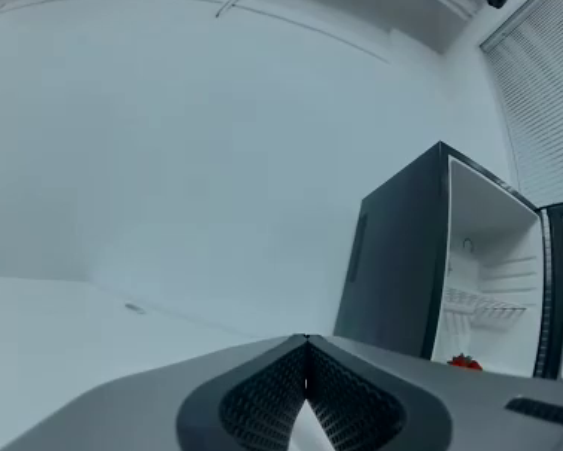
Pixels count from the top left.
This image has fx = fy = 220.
Estimate how far from the lens the surface at (465, 203) is. Answer in a sentence. Along the camera's viewing axis, the surface at (465, 203) is 43.3 cm out.
depth of the surface at (268, 225)
Answer in a sentence. The distance from the camera to the surface at (268, 225) comes out to 66.5 cm.
What's the 3D distance the surface at (387, 249) to the surface at (188, 302)? Answer in a sentence. The direct distance between the surface at (387, 249) and the surface at (188, 302) works out to 52.8 cm.
How far away does the surface at (124, 283) sit from the point where this was shot? Answer in a sentence. Along the camera's viewing axis, the surface at (124, 283) is 56.7 cm out.
what depth is the surface at (387, 249) at
Answer in a sentence. In this image, the depth of the surface at (387, 249) is roughly 44.4 cm.
